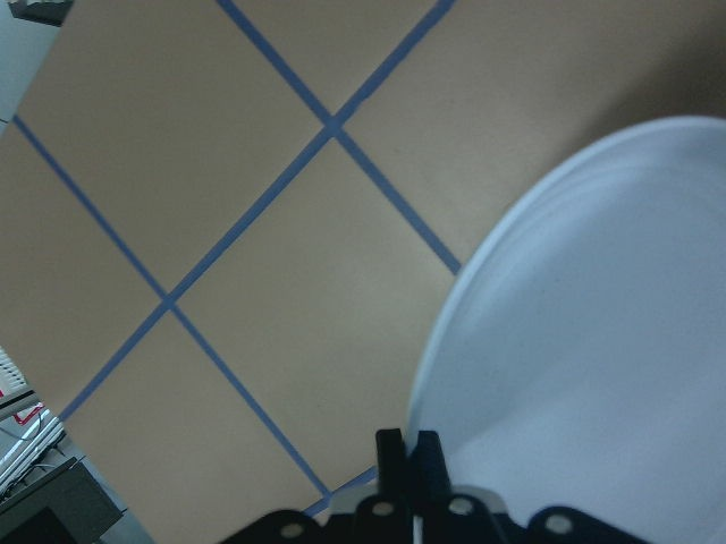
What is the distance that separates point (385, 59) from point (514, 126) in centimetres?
10.2

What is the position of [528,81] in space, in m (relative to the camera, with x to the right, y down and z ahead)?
(0.105, -0.126, 0.342)

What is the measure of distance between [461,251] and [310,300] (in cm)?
13.4

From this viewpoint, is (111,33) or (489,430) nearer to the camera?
(489,430)

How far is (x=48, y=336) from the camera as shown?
0.554 meters

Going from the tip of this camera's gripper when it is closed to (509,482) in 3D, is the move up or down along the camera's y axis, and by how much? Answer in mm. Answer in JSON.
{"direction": "down", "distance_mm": 33}

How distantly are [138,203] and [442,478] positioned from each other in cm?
42.5

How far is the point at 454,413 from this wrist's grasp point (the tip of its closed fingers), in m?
0.058

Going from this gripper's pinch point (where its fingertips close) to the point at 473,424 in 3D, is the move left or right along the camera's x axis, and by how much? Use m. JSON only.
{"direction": "right", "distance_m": 0.032}

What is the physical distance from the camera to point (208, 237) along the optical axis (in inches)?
18.00

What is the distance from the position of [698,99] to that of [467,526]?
31.4 cm

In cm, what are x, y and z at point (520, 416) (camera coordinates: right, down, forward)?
(6.7, 6.2, 22.8)

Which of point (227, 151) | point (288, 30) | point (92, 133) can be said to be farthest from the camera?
point (92, 133)

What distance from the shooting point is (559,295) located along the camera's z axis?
0.701ft

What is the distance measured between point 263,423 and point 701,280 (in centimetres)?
38.2

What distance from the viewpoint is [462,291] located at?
0.634 feet

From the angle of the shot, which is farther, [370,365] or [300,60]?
[370,365]

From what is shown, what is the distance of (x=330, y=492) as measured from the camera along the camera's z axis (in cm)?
48.0

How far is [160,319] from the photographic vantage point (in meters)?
0.497

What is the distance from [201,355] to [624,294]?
1.265 feet

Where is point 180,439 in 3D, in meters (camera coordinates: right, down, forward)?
(-0.186, 0.167, 0.530)

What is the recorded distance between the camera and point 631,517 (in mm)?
242

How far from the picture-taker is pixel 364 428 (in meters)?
0.452

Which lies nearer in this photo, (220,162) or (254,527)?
(254,527)

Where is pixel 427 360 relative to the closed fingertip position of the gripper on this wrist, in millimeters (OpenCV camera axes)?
(10, -25, 37)

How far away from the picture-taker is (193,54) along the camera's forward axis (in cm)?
41.9

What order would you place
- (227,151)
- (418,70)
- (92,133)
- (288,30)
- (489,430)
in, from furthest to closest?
(92,133), (227,151), (288,30), (418,70), (489,430)
